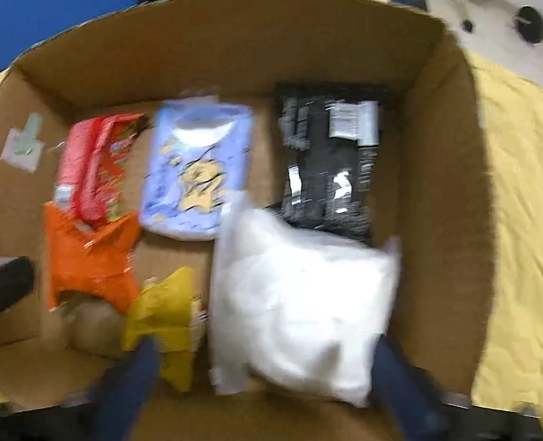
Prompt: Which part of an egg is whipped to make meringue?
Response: The egg white

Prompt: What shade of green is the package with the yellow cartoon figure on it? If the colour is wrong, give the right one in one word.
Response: Blue

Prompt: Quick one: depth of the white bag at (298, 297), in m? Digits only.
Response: 0.142

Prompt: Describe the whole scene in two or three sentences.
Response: An open cardboard box seen from above holds several packages in different colours, including red, orange, yellow, blue, black and white ones. The box is beside a pale yellow surface on the right, and blurry dark gripper parts show at the bottom of the view.

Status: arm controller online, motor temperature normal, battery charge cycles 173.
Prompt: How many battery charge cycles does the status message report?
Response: It reports 173 charge cycles.

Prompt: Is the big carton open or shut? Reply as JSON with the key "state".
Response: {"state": "open"}

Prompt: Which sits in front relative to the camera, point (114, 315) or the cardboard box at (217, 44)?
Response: cardboard box at (217, 44)

